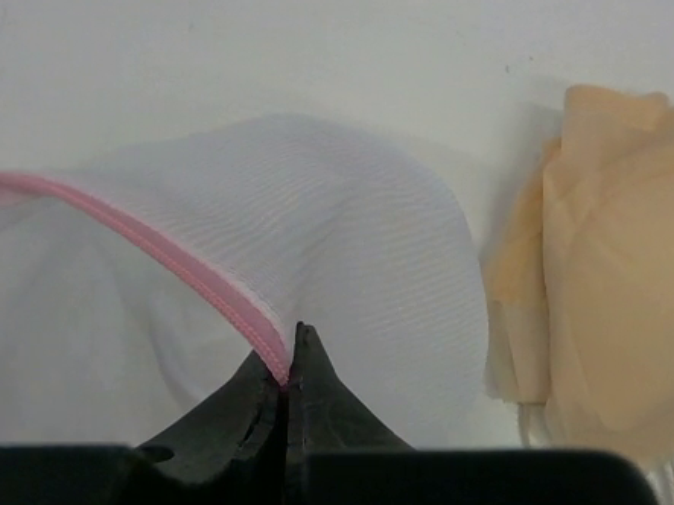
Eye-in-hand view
distance from camera to the point at 413,102 (meters):
0.335
the soft tan-peach bra distance from viewpoint (meters):
0.268
the point at 601,356 depth estimate (meters):
0.273
